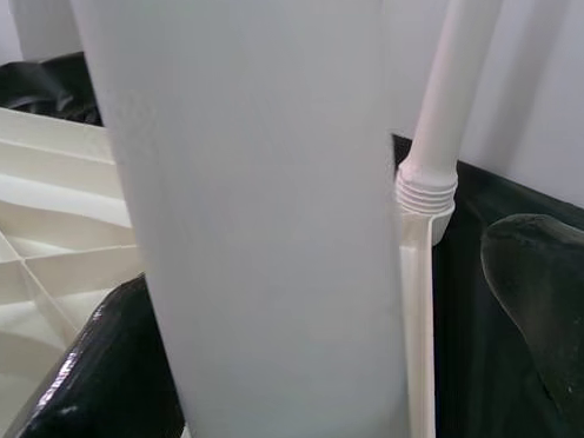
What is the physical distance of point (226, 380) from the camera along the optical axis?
0.207 feet

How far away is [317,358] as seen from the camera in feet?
0.205

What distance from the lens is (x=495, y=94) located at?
442 millimetres

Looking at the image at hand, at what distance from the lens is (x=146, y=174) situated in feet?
0.193

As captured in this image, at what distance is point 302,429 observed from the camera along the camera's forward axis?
0.065 m

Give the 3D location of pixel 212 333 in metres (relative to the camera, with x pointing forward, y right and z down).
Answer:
(0.061, -0.010, 0.015)

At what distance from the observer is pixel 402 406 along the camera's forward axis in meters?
0.075

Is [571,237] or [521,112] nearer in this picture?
[571,237]

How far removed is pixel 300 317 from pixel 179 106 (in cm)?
3.0

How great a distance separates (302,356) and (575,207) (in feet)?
1.458

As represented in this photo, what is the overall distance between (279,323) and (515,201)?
0.441m

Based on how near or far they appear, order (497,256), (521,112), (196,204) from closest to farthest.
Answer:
1. (196,204)
2. (497,256)
3. (521,112)

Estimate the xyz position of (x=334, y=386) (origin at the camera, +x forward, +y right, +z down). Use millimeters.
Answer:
(64, 6, 23)

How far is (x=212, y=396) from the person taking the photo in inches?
2.53

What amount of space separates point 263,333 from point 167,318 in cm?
1.3

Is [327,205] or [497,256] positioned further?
[497,256]

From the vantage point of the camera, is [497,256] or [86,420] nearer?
[86,420]

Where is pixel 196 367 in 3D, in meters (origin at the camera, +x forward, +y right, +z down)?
(0.063, -0.013, 0.020)

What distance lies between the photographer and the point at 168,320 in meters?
0.063

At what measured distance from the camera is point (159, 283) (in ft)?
0.203

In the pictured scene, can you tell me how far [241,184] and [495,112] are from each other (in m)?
0.447

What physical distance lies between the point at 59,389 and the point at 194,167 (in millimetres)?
33

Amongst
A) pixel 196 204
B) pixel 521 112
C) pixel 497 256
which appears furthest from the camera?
pixel 521 112
